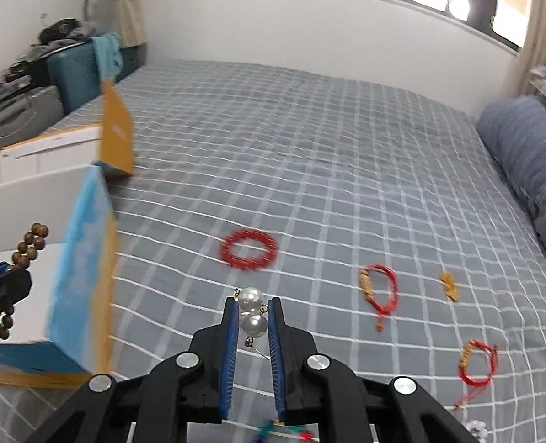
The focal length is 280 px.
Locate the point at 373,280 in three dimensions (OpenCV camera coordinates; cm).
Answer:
(13.0, 7.4, 34.0)

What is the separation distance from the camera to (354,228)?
1.384ft

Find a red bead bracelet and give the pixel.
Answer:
[248, 249]

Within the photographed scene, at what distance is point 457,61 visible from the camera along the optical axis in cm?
81.9

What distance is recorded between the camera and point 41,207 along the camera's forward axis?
0.287 metres

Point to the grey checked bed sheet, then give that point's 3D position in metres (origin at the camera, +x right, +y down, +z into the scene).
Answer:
(339, 160), at (0.146, -0.135, 0.597)

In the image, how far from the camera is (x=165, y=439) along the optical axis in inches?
1.62

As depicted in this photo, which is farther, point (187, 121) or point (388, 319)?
point (187, 121)

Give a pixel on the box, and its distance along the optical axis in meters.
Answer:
(78, 260), 0.207 meters

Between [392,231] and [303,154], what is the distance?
26.7 centimetres

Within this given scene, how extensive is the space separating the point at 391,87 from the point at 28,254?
118.5 cm

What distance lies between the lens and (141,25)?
3.110 feet

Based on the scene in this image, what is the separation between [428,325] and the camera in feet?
0.955

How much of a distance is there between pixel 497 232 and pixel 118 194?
753 mm

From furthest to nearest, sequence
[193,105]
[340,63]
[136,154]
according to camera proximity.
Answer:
[340,63], [193,105], [136,154]

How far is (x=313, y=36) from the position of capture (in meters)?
0.934

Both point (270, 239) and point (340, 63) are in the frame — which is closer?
point (270, 239)

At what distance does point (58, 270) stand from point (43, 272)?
18.9 cm

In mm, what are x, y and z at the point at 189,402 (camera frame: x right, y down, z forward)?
(-21, 45, 58)

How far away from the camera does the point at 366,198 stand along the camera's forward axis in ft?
1.624
